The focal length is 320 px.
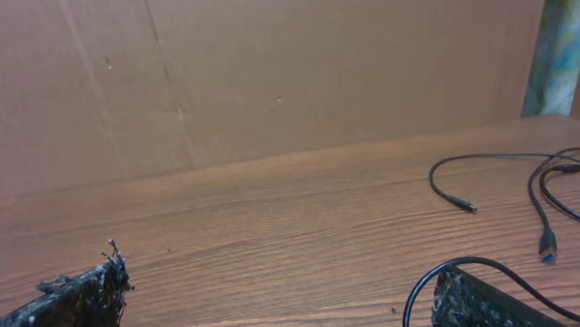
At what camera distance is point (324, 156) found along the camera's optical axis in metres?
0.601

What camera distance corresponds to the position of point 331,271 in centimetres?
33.9

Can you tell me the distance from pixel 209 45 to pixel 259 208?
0.302 m

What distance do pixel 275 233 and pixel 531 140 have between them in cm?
46.4

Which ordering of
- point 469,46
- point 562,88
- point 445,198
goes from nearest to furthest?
point 445,198, point 469,46, point 562,88

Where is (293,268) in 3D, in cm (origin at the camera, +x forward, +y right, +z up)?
(35.1, 0.4, -11.7)

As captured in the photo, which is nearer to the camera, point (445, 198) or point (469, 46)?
point (445, 198)

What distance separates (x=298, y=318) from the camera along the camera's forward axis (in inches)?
11.52

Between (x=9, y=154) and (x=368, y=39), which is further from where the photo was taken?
(x=9, y=154)

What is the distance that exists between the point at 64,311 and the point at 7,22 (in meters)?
0.684

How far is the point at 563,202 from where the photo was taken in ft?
1.258

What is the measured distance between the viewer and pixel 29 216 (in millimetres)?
556

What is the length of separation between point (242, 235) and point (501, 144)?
1.514 feet

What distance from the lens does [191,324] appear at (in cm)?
30.2

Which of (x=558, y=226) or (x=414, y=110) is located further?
(x=414, y=110)

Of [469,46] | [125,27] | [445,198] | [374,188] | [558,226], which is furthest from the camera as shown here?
[469,46]

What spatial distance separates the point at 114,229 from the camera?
477 mm

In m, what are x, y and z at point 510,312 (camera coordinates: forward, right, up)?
(0.067, 0.047, -0.032)

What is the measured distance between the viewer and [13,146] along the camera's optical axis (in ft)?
2.000

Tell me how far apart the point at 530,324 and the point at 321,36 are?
0.554m

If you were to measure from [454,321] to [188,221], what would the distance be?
0.433 metres

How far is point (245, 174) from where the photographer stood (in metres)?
0.586

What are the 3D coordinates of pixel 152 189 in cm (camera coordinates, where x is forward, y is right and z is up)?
(58.4, -25.8, -4.9)
